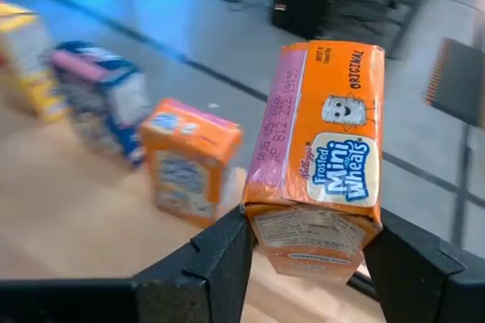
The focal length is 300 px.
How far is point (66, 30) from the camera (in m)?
2.167
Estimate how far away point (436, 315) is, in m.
0.061
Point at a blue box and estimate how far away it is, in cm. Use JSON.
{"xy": [99, 78], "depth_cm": 25.6}
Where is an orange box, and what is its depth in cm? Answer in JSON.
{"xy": [311, 189], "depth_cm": 8.7}
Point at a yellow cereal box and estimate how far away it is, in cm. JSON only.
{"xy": [14, 44], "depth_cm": 29.2}
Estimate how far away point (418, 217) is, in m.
1.646
